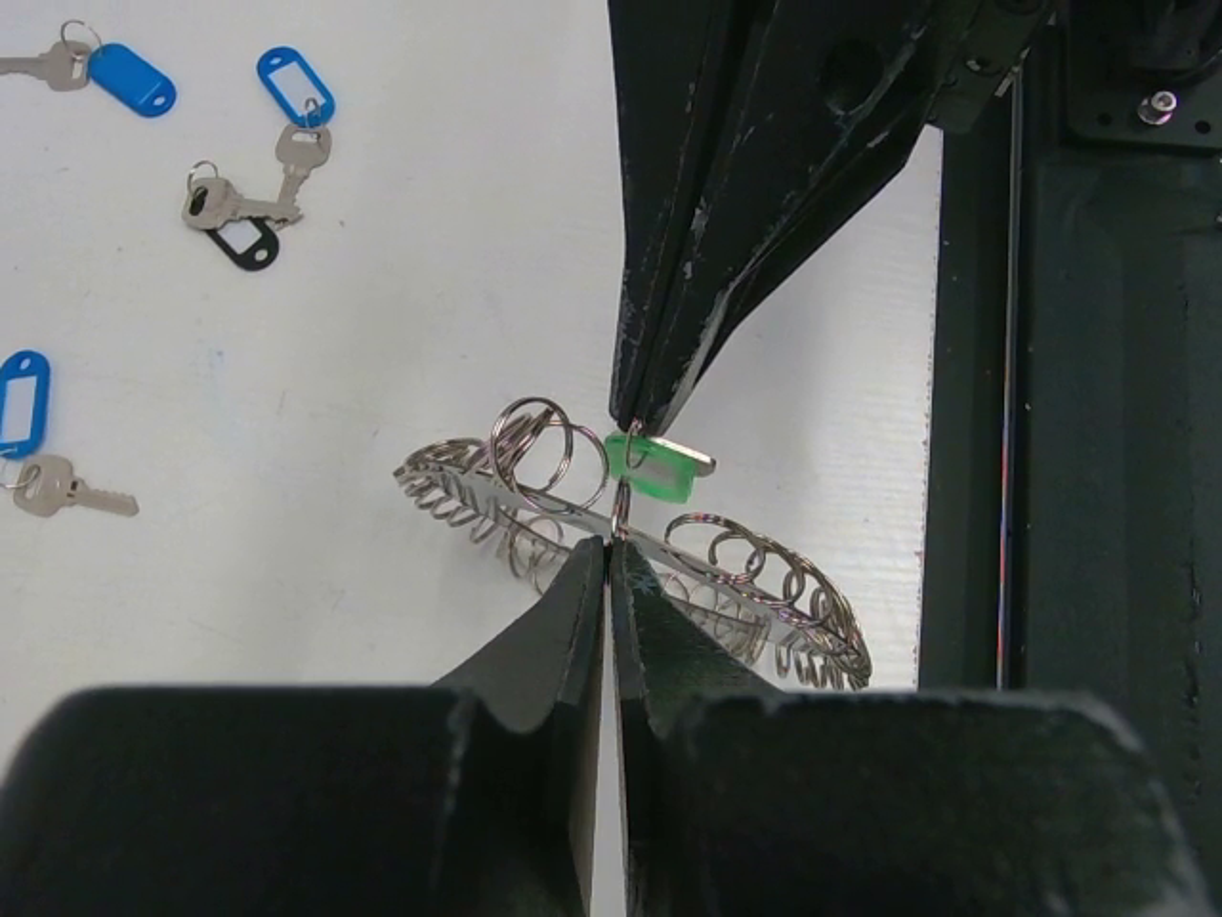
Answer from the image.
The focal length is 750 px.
Does the blue tag @ (x=287, y=71) measure wider than 8.8 millimetres across? Yes or no? Yes
distance from the blue tag @ (x=287, y=71) to the green-tagged key @ (x=659, y=457)? (Unit: millimetres) 309 millimetres
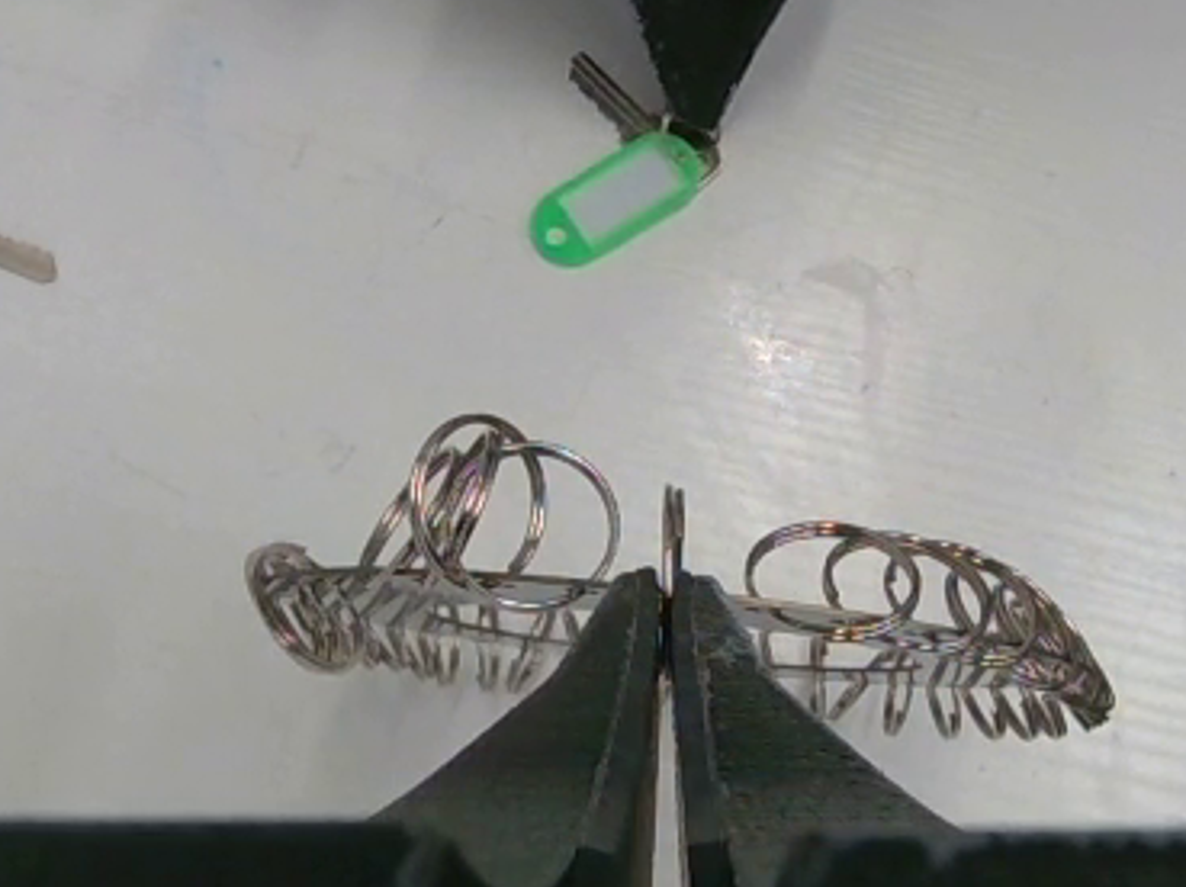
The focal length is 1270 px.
Does the green tag @ (x=641, y=188) measure wider than 40 millimetres across? Yes or no? No
